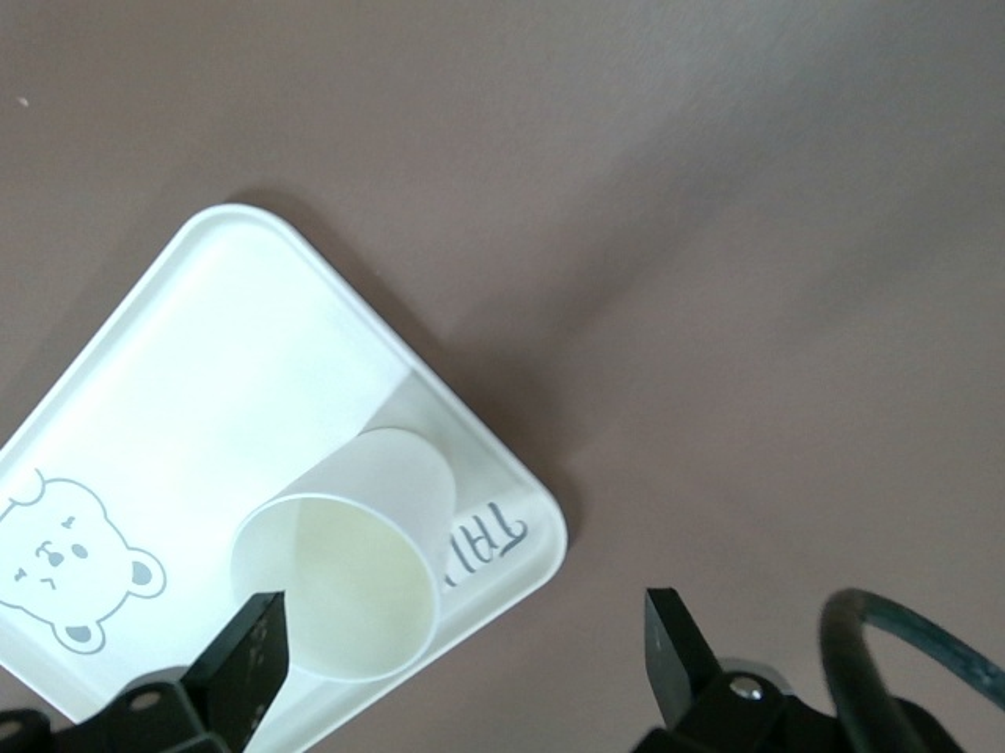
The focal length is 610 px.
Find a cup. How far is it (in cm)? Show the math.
Location: (357, 501)
Endpoints: (301, 476), (428, 645)
Apparent size = sqrt((428 - 301)^2 + (645 - 476)^2) = 211 px
Physical size: about 7.5 cm
Distance = focal length * physical size / apparent size = 610 * 7.5 / 211 = 21.7 cm
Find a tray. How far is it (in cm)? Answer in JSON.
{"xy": [242, 361], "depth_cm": 27.5}
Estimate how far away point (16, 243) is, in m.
0.274
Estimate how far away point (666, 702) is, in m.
0.129
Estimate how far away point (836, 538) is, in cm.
27.1
